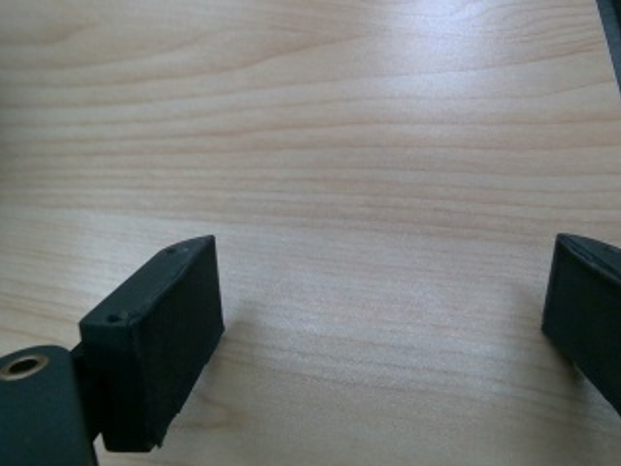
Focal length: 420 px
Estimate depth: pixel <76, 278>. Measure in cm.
approx. 12.0 centimeters
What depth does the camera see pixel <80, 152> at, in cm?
approx. 14.3 centimeters
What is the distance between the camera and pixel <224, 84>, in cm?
approx. 15.2 centimeters
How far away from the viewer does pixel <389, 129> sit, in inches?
approx. 5.2 inches
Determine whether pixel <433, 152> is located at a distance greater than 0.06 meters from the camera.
yes
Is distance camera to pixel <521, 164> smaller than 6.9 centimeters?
no
